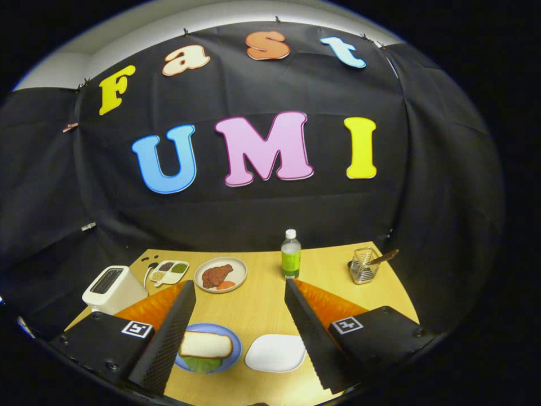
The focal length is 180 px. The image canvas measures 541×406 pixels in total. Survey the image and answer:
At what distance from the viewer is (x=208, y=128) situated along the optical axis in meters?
0.657

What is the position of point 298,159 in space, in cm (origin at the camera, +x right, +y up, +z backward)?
(11.5, 19.6, -71.5)

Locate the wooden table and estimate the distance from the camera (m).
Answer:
(258,304), 0.492 m

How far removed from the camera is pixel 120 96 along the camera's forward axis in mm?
567

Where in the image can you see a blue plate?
(236, 344)

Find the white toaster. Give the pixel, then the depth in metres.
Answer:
[113,288], 0.319 metres

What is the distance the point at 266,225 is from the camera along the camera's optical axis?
2.669 ft

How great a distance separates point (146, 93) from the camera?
0.571 m

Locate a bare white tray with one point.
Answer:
(275,353)

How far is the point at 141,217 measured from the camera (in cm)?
79.9

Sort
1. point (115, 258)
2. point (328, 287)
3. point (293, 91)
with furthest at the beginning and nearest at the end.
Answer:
1. point (115, 258)
2. point (293, 91)
3. point (328, 287)

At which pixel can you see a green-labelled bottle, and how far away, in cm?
(291, 255), 54.0 cm

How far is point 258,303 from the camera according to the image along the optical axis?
1.629 ft

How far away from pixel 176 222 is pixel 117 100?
0.866 metres

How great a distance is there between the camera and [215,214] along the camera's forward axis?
0.792 m

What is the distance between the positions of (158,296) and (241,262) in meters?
0.619

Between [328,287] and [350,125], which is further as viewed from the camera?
[350,125]

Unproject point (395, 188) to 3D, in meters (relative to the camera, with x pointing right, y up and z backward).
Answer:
(0.626, 0.090, -0.763)

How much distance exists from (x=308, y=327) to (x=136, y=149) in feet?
3.109

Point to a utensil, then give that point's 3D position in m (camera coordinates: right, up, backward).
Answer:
(386, 257), at (0.337, -0.167, -0.429)

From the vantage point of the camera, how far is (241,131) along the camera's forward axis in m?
0.668

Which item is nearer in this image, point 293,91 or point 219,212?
point 293,91

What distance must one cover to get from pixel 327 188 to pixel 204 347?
0.777m
